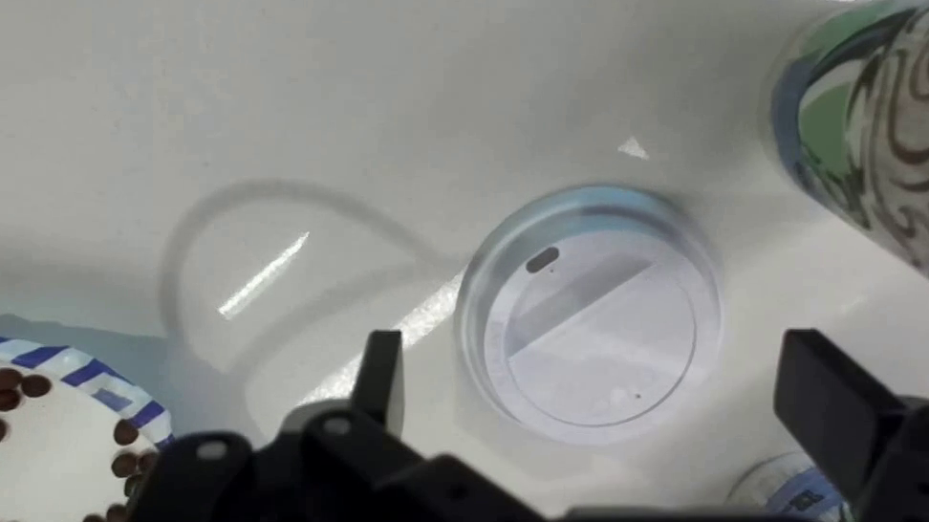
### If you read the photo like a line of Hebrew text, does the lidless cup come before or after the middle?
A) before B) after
A

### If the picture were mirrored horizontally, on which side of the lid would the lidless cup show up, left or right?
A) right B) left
B

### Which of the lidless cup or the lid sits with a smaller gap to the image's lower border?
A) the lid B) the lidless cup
A

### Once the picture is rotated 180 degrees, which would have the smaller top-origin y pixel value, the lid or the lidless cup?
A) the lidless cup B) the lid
B

